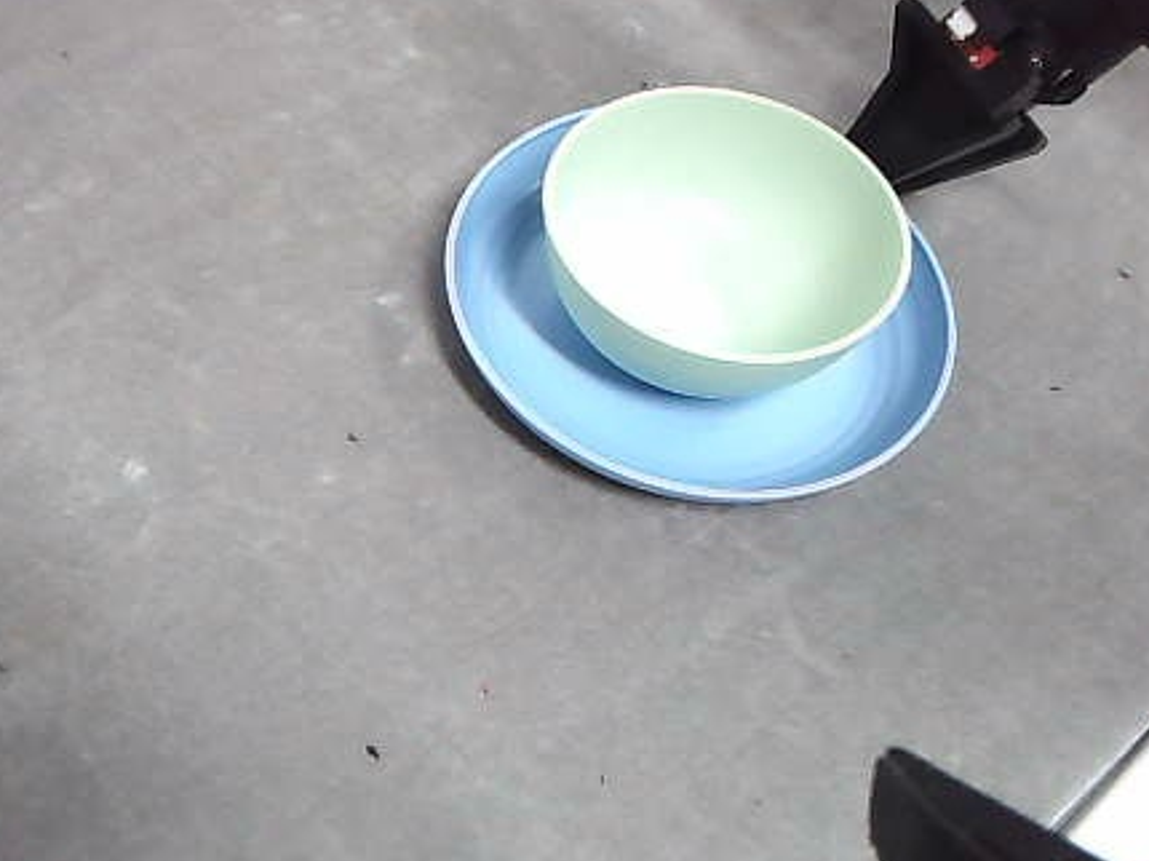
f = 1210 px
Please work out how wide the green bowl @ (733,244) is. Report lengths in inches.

Somewhere near 5.3 inches.

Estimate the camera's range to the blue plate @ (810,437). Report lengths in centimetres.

Approximately 46.4 centimetres.

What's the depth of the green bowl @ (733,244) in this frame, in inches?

20.2 inches, roughly.

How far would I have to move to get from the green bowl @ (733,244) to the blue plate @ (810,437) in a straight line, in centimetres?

The distance is about 9.9 centimetres.

